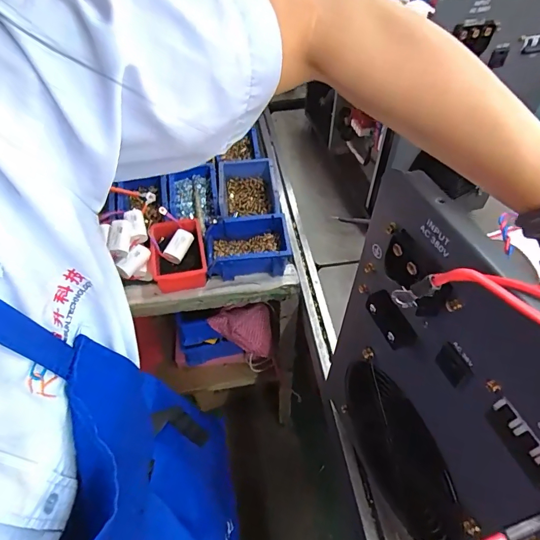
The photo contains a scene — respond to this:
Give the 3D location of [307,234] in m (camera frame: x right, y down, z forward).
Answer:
(0.086, -0.081, 0.927)

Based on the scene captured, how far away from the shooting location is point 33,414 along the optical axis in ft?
0.74

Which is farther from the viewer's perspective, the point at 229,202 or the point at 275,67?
the point at 229,202

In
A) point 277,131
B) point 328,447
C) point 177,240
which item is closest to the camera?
point 177,240

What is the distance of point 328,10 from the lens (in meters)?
0.25

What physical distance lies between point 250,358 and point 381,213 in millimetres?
784

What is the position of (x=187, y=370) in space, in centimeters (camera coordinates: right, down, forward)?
(-21.5, 26.0, 104.6)

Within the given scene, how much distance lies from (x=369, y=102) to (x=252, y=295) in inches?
21.29

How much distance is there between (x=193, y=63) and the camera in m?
0.23

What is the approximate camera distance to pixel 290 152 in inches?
43.13

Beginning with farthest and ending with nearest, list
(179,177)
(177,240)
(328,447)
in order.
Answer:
(328,447)
(179,177)
(177,240)

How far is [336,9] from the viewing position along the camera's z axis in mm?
250

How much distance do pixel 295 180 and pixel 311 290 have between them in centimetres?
35.6

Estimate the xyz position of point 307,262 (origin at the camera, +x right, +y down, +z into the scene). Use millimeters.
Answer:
(78, -15, 840)

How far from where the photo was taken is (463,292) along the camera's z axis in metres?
0.26

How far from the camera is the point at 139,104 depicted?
0.744ft

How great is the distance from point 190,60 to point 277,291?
56.7 centimetres

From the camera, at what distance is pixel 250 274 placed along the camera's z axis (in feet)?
2.57

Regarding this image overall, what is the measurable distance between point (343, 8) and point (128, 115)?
5.79 inches

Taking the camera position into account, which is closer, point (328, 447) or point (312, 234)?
point (312, 234)

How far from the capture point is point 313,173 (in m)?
1.02

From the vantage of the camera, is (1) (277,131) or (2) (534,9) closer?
(2) (534,9)

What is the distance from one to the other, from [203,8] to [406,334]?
274mm
